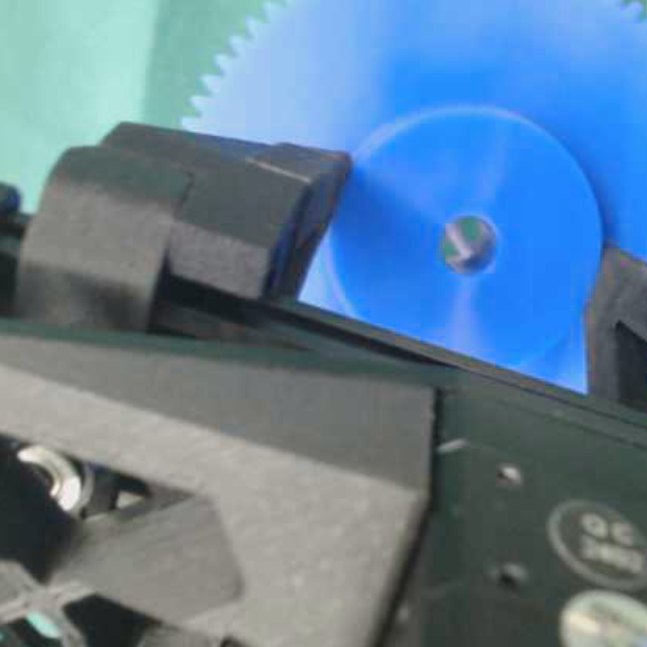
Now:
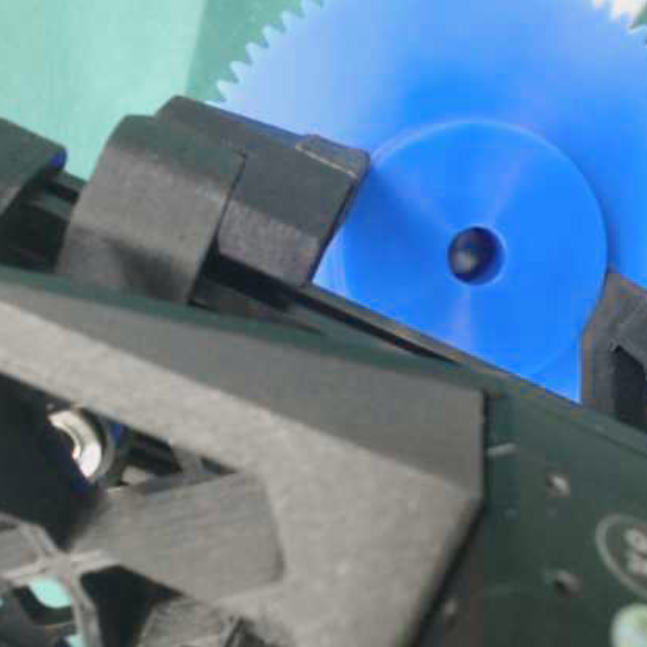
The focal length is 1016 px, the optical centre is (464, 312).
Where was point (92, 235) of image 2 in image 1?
moved
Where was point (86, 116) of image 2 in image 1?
[18, 32]
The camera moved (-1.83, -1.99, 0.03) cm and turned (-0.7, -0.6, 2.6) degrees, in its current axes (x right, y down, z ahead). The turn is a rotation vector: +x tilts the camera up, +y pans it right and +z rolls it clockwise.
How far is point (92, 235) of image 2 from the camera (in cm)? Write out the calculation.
Same point in image 1: it moved, so can't triangulate
Depth ≈ 11.6 cm
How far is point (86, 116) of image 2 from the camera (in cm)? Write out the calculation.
Same point in image 1: (18, 32)
Lens distortion: small
With the camera's turn undone = (18, 32) rotated by (0.7, 0.6, -2.6) degrees = (17, 40)
Parallax in y = 40 - 116 = -76 px
Pixels from centre = 40 - 312 = -272 px
Depth = (focal length × move down - pixels from centre × move ahead) / parallax = (1016 × (-1.99) - (-272) × 0.03) / (-76) = (-2021.84 - (-8.16)) / (-76) = -2013.68 / (-76) = 26.5 cm
